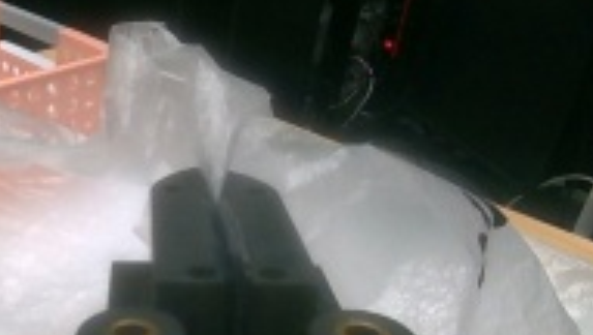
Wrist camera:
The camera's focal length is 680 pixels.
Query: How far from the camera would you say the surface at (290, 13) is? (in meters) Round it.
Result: Approx. 1.7 m.
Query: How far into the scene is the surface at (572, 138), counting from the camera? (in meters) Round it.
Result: Approx. 1.7 m.
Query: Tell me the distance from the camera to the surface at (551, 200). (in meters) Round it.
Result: Approx. 1.8 m.
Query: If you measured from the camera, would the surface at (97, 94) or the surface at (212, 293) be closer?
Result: The surface at (212, 293).
